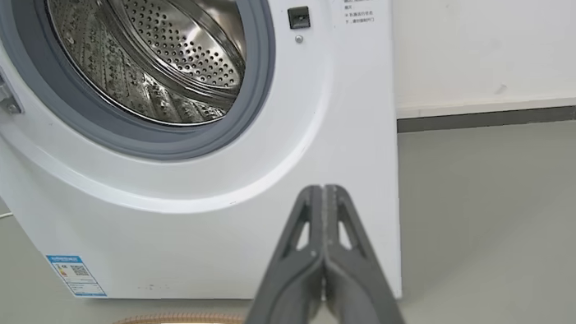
### I want to know how far the white washing machine located at <203, 227> is from the camera. Answer in inches.
roughly 24.5 in

### Which is closer to the camera if you compare the spot at pixel <68, 94> and the spot at pixel <383, 141>?
the spot at pixel <383, 141>

### What's the depth to the spot at pixel <115, 256>, in inches?
roughly 27.4 in

### I'd like the distance from the camera to the spot at pixel <560, 136>. Answer in inches.
roughly 38.4 in

### What is the Euclidean distance between the spot at pixel <560, 136> and the white washing machine located at <203, 227>, in inches?
roughly 35.8 in

### For this photo, is the spot at pixel <528, 231> or the spot at pixel <73, 139> closer to the camera?
the spot at pixel <73, 139>

